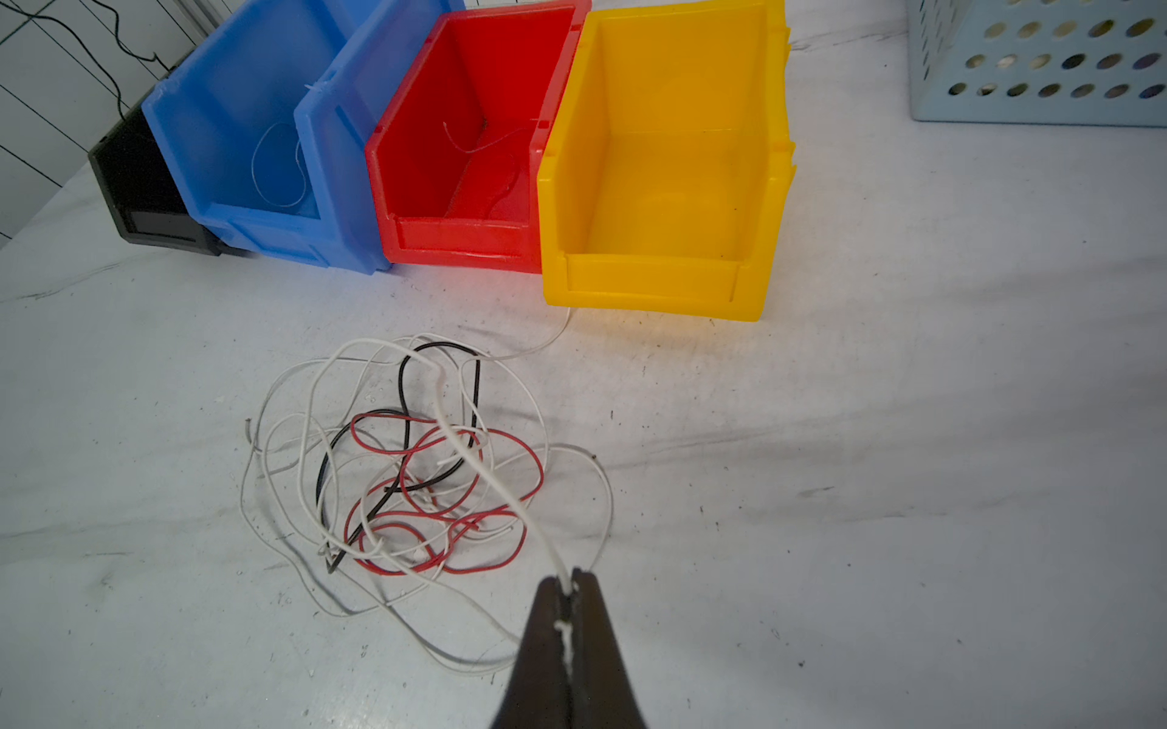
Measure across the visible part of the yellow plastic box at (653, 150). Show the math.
Actual size: about 12.2 cm
Edges: (548, 142), (790, 162)
Apparent size = sqrt((790 - 548)^2 + (162 - 142)^2) = 243 px
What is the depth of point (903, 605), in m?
0.175
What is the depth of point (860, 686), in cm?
16.7
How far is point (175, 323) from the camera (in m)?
0.346
